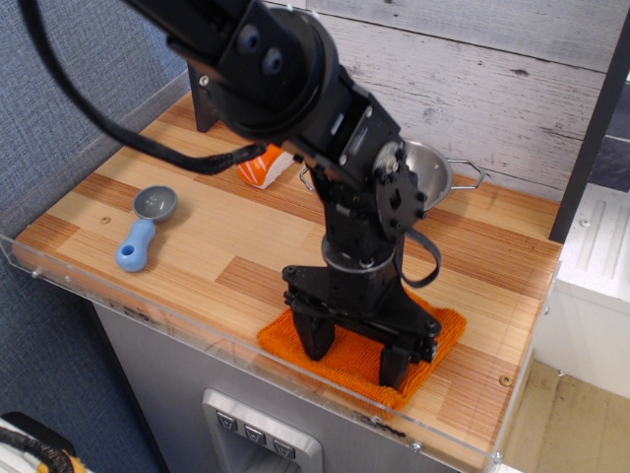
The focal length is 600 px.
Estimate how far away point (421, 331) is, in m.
0.336
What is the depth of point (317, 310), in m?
0.377
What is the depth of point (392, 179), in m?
0.274
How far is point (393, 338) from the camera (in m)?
0.356
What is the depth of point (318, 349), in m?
0.402
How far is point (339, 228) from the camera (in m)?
0.308
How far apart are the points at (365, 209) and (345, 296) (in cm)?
6.8
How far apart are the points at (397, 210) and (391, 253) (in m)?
0.032
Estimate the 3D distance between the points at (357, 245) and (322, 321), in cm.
10.4
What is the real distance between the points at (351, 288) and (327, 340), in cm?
9.0
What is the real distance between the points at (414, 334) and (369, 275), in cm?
5.8
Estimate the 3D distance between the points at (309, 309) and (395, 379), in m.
0.068
